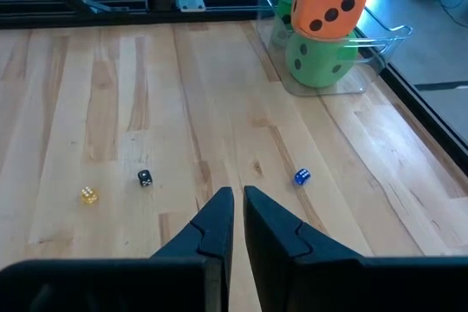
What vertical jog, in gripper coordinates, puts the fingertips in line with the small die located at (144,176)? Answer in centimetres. 8.1 cm down
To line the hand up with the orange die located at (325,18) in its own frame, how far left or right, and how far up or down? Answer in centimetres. 13.4 cm to the right and 9.5 cm up
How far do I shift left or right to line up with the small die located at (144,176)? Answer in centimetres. 9.3 cm to the left
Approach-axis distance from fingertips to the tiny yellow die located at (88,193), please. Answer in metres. 0.186 m
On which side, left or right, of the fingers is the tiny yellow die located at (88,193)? Left
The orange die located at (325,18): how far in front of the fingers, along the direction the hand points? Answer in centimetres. 31.7 cm
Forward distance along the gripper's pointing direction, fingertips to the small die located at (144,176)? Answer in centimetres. 20.0 cm
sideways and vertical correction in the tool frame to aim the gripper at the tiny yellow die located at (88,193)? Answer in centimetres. 15.4 cm to the left and 9.6 cm down
